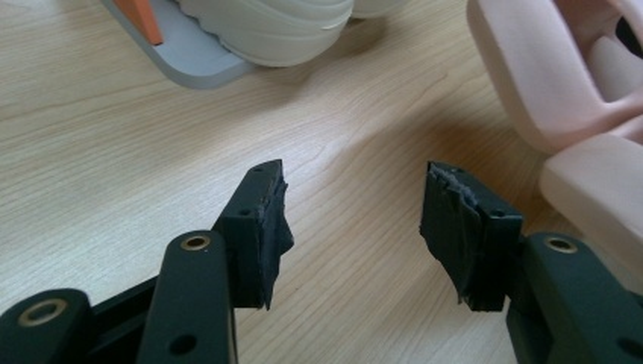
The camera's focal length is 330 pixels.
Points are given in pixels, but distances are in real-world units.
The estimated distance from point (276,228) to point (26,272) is twelve centimetres.
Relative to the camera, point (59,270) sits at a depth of fourteen centimetres.
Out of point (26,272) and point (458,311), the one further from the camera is point (458,311).
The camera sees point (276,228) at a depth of ten centimetres.
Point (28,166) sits fifteen centimetres from the camera.
